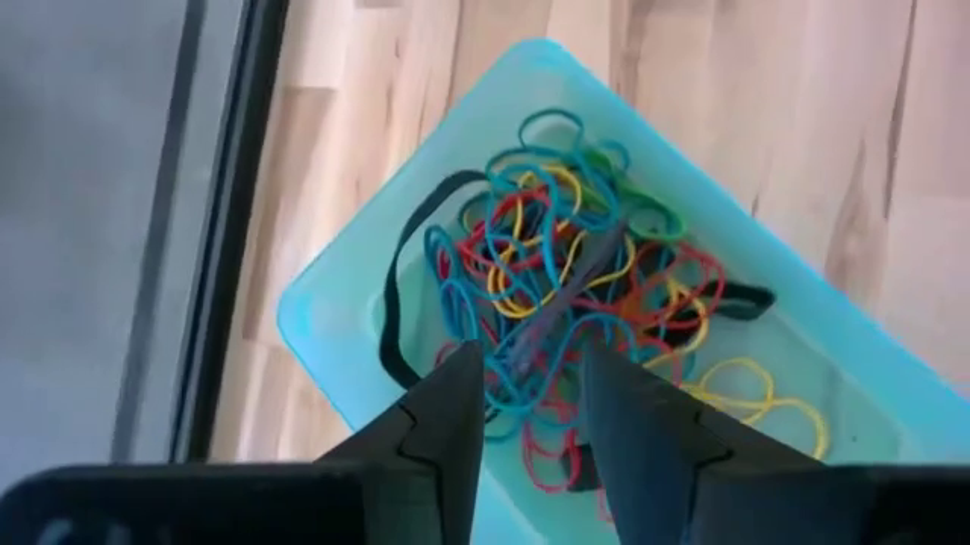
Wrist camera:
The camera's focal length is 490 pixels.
Question: How far forward must the end effector still travel before its fingertips draw level with the teal bin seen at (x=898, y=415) (inches)? Tell me briefly.
Answer: The teal bin: 3.4 in.

Question: Left/right offset of the teal bin with respect to the end effector (inches)? Tell me briefly.
Answer: 6.8 in to the right, more or less.

